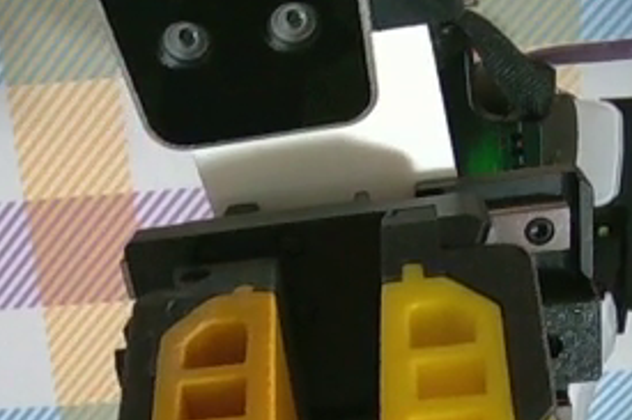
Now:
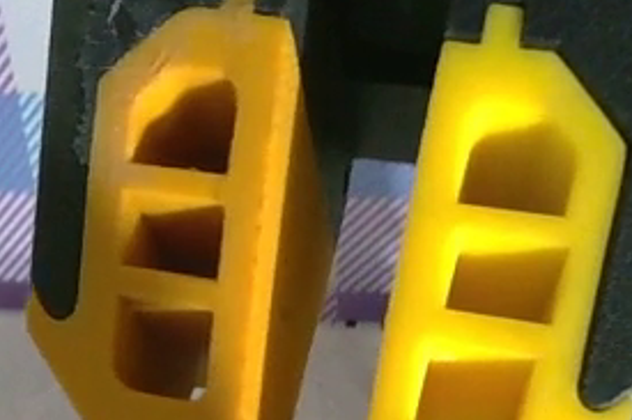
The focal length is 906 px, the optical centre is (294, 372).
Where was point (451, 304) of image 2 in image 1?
moved
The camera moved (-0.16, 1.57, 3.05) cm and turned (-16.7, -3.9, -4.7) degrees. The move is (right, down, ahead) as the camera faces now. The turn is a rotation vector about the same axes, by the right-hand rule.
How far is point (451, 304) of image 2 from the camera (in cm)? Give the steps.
Match in image 1: it moved, so can't triangulate
Estimated depth ≈ 9.7 cm
